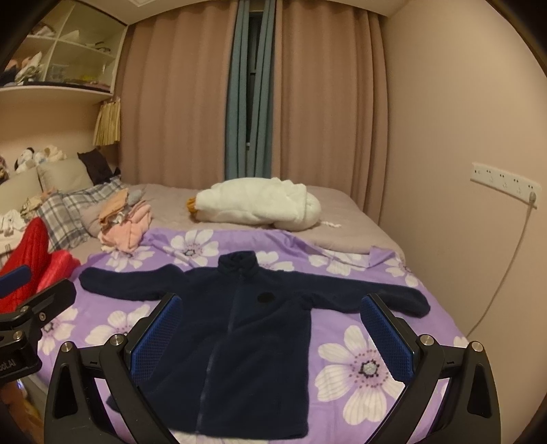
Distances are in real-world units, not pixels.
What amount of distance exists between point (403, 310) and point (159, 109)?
75.62 inches

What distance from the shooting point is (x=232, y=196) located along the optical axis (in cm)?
86.1

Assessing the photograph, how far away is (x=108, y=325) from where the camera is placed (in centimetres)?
37.4

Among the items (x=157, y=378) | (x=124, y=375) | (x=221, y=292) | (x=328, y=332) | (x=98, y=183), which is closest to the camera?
(x=124, y=375)

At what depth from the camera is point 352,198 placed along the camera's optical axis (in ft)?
5.289

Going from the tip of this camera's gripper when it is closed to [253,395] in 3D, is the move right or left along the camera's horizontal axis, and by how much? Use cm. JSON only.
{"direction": "left", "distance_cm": 3.0}

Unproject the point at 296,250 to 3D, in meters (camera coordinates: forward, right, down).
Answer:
(0.773, 0.092, 0.068)

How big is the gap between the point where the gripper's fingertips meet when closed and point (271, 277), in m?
0.481

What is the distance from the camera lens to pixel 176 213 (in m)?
1.026

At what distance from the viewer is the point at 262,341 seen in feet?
1.209

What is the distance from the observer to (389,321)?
0.080 meters

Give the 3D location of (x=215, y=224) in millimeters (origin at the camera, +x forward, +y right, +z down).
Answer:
(882, -239, -35)

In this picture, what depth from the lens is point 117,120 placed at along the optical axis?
1138 mm

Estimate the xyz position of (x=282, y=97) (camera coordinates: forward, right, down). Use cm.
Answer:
(129.3, 7.8, -97.9)

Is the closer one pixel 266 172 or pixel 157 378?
pixel 157 378

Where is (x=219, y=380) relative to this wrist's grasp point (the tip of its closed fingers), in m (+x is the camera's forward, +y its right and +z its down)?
(0.147, -0.087, 0.210)

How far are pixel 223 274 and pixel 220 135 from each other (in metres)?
1.173

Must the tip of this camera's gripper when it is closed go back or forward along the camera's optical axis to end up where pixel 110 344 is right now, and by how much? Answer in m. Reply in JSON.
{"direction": "back", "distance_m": 0.072}

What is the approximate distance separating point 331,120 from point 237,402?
1.631 meters

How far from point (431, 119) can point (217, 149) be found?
1.497 metres

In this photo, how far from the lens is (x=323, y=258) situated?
2.430 feet

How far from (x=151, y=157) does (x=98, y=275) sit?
1.249 metres

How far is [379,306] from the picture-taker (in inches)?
3.60

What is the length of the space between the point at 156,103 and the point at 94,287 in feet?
4.907

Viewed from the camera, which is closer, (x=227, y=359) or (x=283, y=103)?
(x=227, y=359)

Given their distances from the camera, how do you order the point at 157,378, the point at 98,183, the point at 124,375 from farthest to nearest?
the point at 98,183 > the point at 157,378 > the point at 124,375
